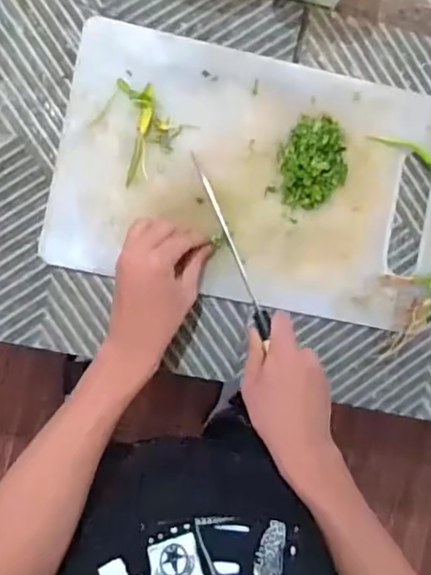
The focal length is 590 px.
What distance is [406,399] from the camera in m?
0.612

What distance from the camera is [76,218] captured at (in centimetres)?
58.2

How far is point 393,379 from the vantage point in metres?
0.613

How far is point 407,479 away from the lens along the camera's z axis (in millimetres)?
1584

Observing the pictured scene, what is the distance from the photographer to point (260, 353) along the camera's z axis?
553 mm

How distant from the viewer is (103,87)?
590mm

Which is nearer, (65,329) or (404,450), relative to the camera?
(65,329)

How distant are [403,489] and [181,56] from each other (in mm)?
1358

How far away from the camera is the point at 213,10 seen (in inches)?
23.96

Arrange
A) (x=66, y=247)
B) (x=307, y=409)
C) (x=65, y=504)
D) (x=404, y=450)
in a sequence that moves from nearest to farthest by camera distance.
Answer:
(x=65, y=504) → (x=307, y=409) → (x=66, y=247) → (x=404, y=450)

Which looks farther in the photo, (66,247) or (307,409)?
(66,247)

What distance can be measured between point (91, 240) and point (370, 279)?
28.3 cm

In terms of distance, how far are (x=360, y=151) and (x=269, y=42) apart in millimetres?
146

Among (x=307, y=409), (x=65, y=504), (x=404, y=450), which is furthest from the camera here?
(x=404, y=450)

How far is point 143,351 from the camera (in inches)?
20.55

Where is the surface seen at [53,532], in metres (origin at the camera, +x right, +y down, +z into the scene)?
(-0.125, 0.190, 0.457)

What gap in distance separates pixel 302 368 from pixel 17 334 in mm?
279

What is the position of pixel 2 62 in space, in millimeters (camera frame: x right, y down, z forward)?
(-209, -220, 588)

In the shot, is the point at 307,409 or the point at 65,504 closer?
the point at 65,504

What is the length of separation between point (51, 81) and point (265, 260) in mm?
277

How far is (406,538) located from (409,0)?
1411mm

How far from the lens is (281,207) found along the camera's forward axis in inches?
23.90

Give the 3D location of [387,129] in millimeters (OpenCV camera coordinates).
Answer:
(176, -162, 606)
